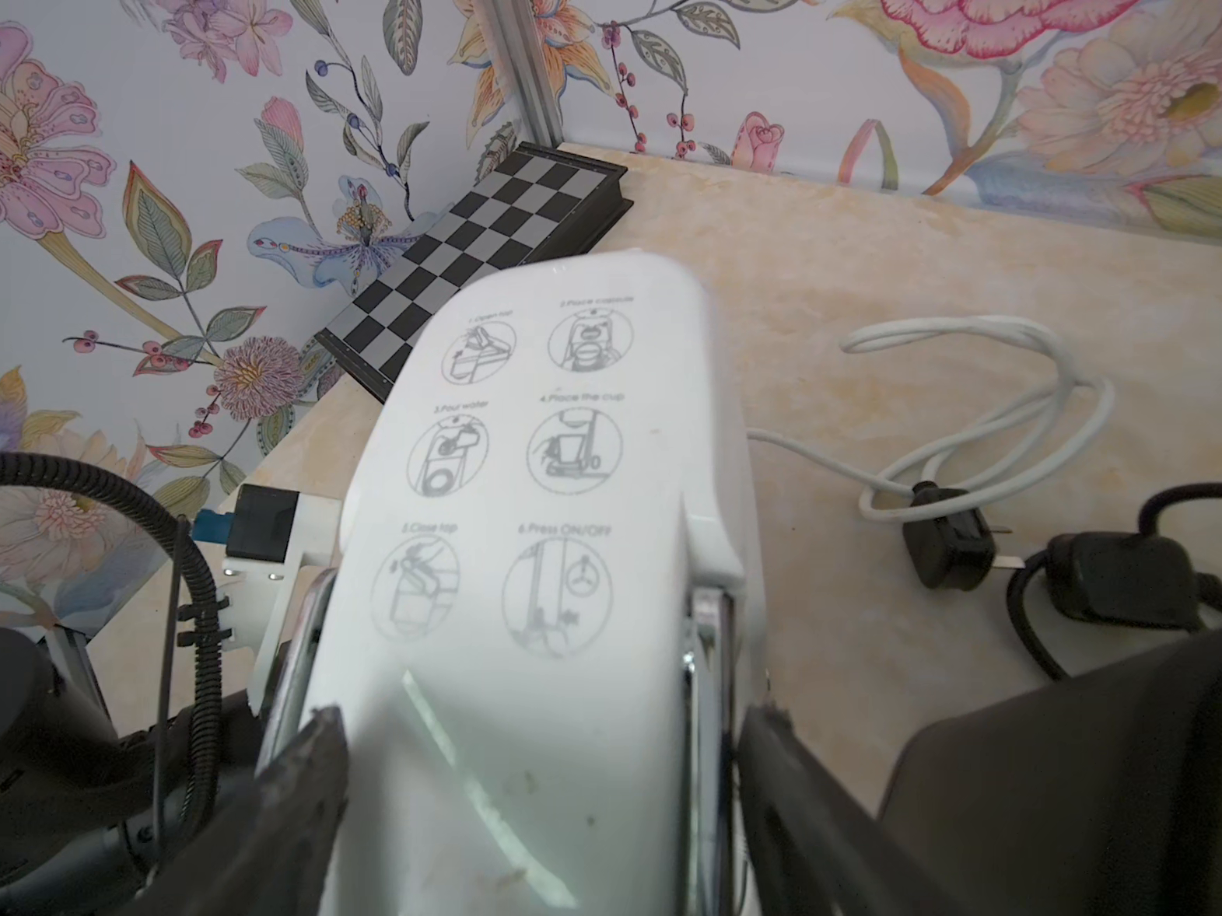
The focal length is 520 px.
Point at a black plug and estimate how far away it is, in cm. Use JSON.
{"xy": [1122, 578], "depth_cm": 23.5}
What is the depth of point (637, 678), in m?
0.088
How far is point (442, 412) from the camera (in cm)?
13.0
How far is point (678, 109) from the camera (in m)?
0.532
